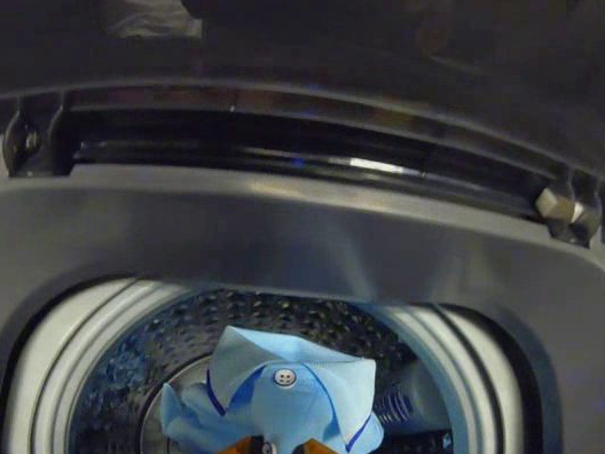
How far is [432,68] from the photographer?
12.5cm

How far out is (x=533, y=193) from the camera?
0.562 ft

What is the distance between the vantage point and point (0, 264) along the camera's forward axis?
0.126 meters

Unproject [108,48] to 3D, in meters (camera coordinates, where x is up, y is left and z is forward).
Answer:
(0.080, 0.068, 0.110)

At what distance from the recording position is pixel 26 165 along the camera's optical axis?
0.125 m

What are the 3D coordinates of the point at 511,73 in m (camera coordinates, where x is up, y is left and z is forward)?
(0.075, -0.083, 0.122)

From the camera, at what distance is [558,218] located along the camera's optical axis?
0.540ft

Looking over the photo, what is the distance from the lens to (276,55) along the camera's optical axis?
4.78 inches

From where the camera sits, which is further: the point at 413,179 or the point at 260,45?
the point at 413,179

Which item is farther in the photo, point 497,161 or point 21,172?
point 497,161

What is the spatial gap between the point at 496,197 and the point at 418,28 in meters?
0.102

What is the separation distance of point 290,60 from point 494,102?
82mm

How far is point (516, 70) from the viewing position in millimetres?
121

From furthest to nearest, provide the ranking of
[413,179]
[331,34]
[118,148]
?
[413,179] → [118,148] → [331,34]

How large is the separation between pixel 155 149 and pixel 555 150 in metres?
0.182

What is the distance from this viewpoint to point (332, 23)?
112 mm

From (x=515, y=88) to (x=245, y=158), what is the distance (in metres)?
0.119

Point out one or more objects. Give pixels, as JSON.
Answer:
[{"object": "washing machine", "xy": [250, 243]}, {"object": "white ribbed ring", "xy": [44, 404]}, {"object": "light blue garment", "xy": [273, 398]}]
